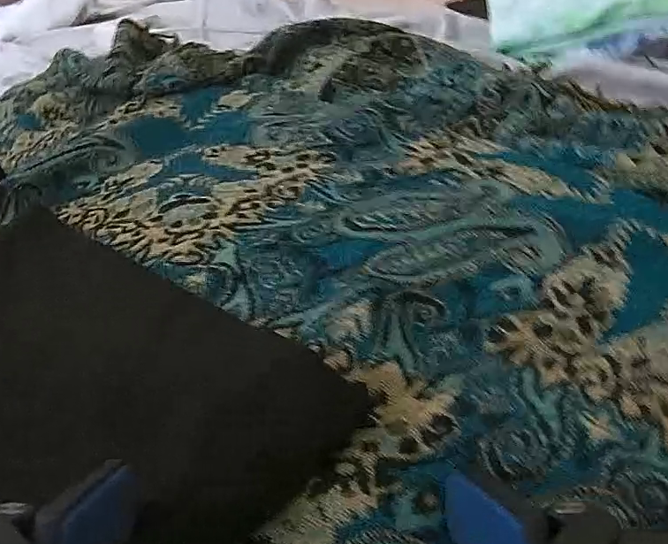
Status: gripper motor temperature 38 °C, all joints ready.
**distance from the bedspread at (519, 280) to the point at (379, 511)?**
I'd say 3.9 inches.

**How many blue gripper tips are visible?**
There are two blue gripper tips.

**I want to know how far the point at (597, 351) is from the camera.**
I'd say 7.2 inches.

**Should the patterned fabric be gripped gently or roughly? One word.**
Gently

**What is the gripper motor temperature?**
The gripper motor temperature is 38 °C.

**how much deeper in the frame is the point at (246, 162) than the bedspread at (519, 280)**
About 4.2 inches.

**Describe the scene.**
A teal and tan cloth with paisley and animal-print patterns is spread across most of the view, with a plain dark piece lying over its left side. White and pale green material is visible behind it, and two blue gripper tips show at the bottom edge.

